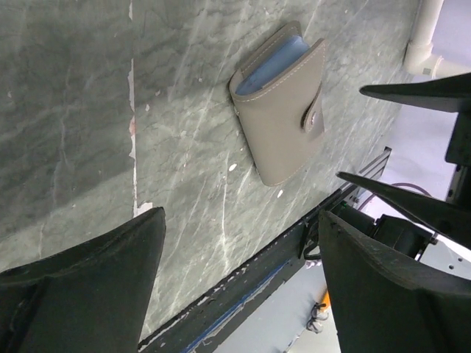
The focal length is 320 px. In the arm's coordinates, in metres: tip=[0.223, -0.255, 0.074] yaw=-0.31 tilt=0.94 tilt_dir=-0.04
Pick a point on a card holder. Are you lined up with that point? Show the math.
Card holder: at (277, 103)
Where the gripper would land if lowered straight down: (153, 165)
Gap right in the image ≈ 0.081 m
Gap up in the image ≈ 0.016 m
Image right, in the arm's axes = (cos(yaw), sin(yaw)) = (cos(-0.31), sin(-0.31)) = (0.952, -0.305)
Image up, in the arm's axes = (-sin(yaw), cos(yaw)) = (0.305, 0.952)
Move = gap right * image right + gap up * image up = 0.081 * (0.952, -0.305) + 0.016 * (0.305, 0.952) = (0.082, -0.009) m
New position = tip + move = (0.223, -0.255) + (0.082, -0.009) = (0.305, -0.264) m
Length of the move = sqrt(0.082^2 + (-0.009)^2) = 0.082 m
Lined up (within 0.02 m)? 0.082 >= 0.02, so no
